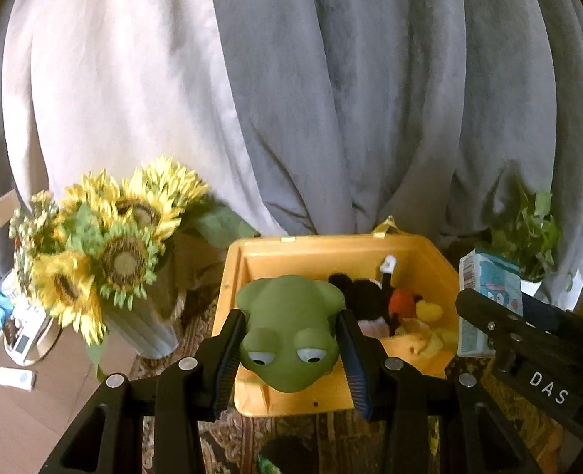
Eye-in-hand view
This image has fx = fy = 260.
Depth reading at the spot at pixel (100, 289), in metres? 0.169
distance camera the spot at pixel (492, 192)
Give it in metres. 0.354
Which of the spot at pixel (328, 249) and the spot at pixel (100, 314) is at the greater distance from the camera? spot at pixel (328, 249)
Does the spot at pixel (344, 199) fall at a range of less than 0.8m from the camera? Yes.
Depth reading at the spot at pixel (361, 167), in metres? 0.354
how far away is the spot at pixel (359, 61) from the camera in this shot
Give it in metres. 0.258
